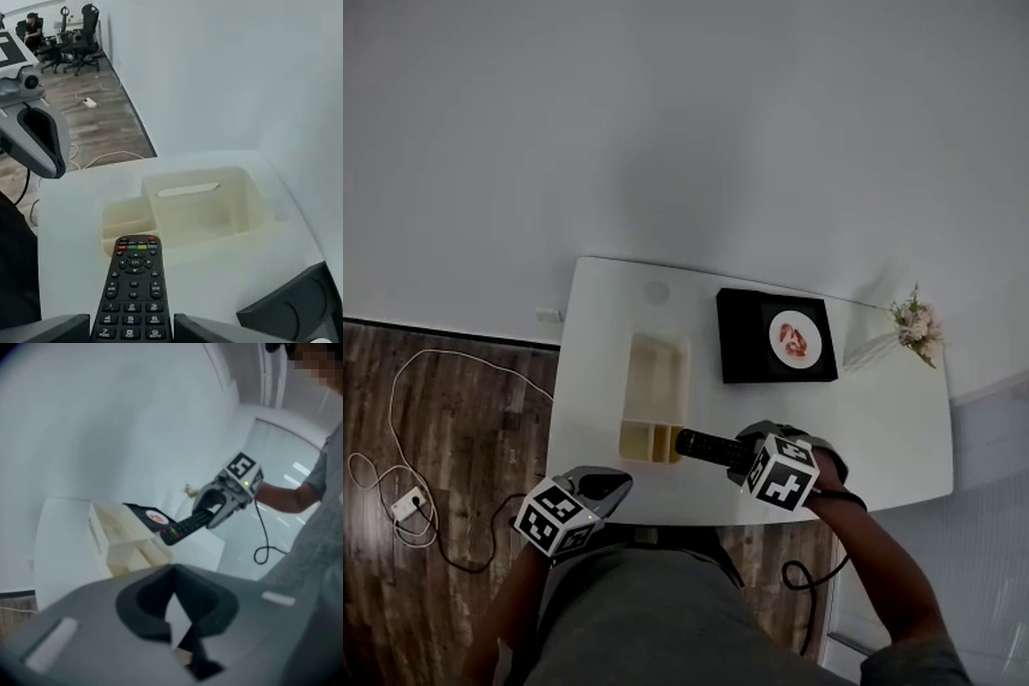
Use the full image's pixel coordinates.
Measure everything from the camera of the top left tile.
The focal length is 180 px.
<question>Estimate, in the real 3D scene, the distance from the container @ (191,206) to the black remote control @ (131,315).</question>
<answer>0.283 m</answer>
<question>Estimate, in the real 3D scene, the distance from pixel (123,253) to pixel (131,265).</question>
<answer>0.015 m</answer>
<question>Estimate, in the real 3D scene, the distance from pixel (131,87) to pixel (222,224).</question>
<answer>2.085 m</answer>
